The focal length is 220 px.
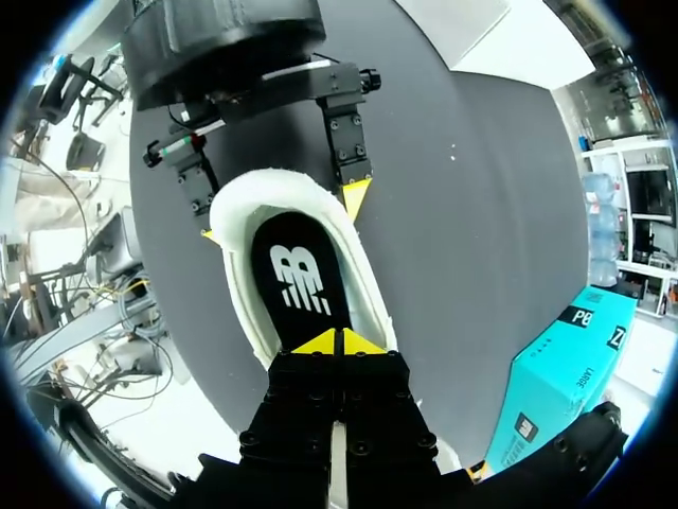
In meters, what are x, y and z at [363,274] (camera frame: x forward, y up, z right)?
(0.112, -0.012, 0.012)

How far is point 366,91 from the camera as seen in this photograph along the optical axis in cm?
10.9

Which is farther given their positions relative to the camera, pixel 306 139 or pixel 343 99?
pixel 306 139

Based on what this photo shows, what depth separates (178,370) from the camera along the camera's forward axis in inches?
24.40

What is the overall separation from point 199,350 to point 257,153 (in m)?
0.211

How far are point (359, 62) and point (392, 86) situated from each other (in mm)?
47

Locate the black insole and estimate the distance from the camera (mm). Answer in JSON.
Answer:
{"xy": [301, 282], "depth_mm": 153}

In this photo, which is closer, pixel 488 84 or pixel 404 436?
pixel 404 436

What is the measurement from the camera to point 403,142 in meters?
0.190

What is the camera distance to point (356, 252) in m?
0.111

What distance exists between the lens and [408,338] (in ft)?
0.682

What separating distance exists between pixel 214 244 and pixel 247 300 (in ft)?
0.317

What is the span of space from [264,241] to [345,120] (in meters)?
0.094

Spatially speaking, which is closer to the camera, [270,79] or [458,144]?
[270,79]

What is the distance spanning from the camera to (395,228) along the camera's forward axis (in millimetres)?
196

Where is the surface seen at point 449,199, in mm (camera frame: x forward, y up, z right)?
(199, 49, 107)

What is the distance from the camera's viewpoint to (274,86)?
0.088m

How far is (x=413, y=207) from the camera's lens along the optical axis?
0.643 feet
